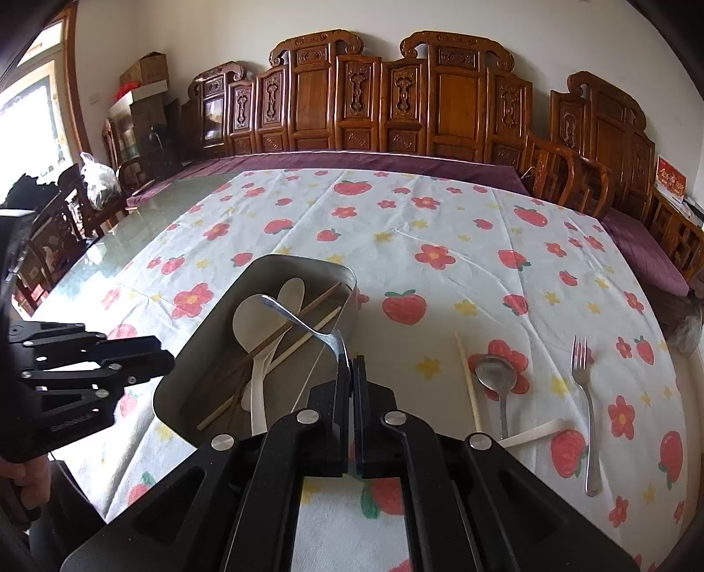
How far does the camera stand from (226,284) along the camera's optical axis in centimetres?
34.8

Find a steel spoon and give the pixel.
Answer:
[304, 320]

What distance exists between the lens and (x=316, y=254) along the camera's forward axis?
0.380 m

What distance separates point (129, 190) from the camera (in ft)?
3.821

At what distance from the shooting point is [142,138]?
1158 mm

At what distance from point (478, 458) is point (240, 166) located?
143.2cm

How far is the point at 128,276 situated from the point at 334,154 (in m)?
1.023

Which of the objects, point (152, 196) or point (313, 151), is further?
point (313, 151)

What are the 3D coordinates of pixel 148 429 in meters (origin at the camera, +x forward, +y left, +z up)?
(0.198, 0.210, -0.137)

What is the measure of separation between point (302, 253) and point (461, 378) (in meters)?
0.269

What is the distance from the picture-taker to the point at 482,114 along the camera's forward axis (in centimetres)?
88.7

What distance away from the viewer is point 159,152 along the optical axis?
4.177 feet

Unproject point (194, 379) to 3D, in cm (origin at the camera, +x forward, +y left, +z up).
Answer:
(22.0, 14.8, -7.9)

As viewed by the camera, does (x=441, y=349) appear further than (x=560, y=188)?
No

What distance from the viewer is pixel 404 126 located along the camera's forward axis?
1.042m

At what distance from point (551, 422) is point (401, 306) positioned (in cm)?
20.8

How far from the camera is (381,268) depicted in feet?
1.149

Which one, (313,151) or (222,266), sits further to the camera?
(313,151)
